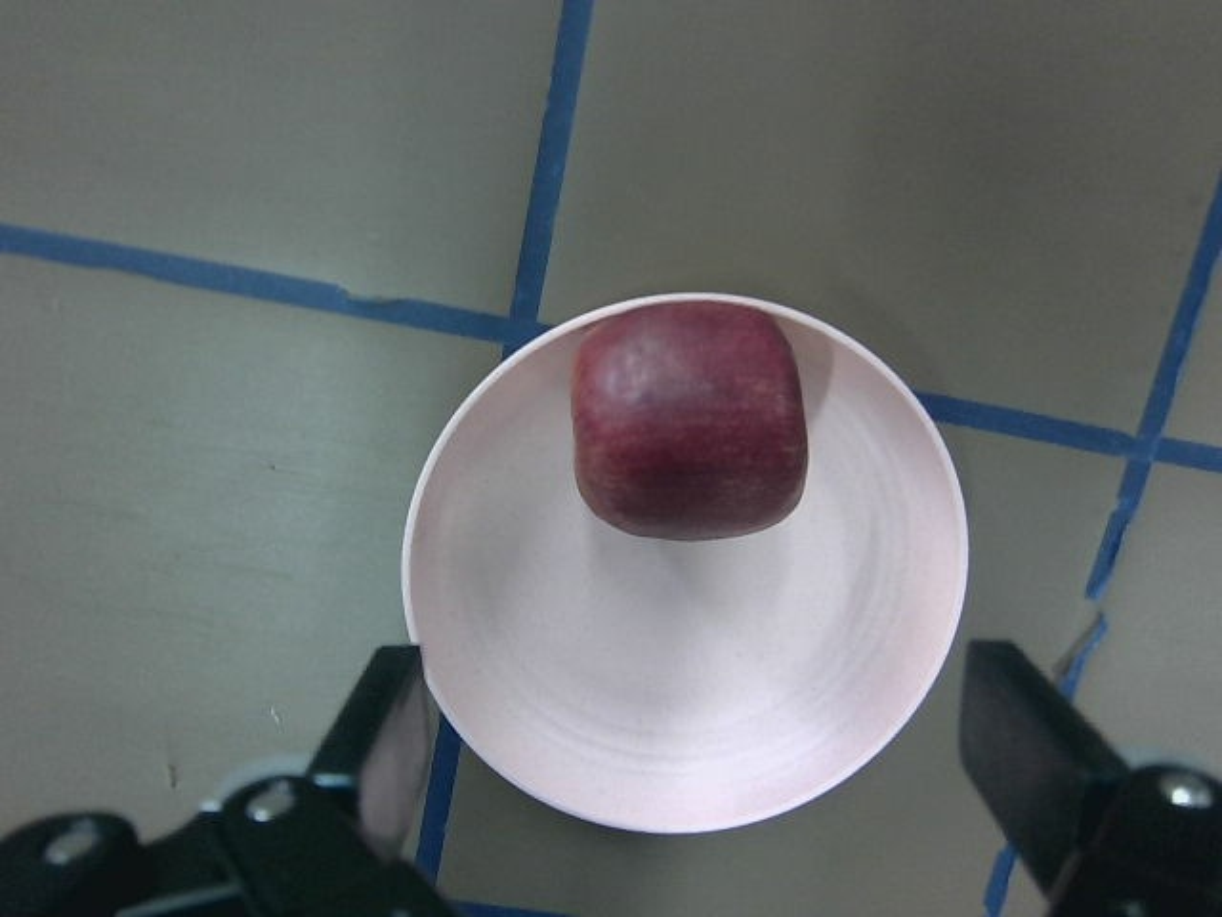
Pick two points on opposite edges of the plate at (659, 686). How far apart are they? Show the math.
True size ~ 19.8 cm
Edges: (403, 562), (967, 562)
Apparent size = 967 - 403 = 564 px
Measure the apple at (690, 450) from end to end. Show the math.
True size ~ 7.3 cm
Edges: (681, 300), (696, 539)
Apparent size = sqrt((696 - 681)**2 + (539 - 300)**2) = 239 px
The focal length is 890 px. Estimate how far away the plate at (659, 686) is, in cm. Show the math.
Distance = focal length * true size / apparent size = 890 * 19.8 / 564 = 31.2 cm
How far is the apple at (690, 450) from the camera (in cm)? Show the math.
Distance = focal length * true size / apparent size = 890 * 7.3 / 239 = 27.2 cm
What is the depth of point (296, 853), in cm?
9.2
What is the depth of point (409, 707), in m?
0.14
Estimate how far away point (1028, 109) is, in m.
0.31
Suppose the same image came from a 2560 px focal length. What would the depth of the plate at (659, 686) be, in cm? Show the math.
Distance = focal length * true size / apparent size = 2560 * 19.8 / 564 = 89.9 cm
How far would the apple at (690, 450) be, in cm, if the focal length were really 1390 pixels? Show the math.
Distance = focal length * true size / apparent size = 1390 * 7.3 / 239 = 42.5 cm
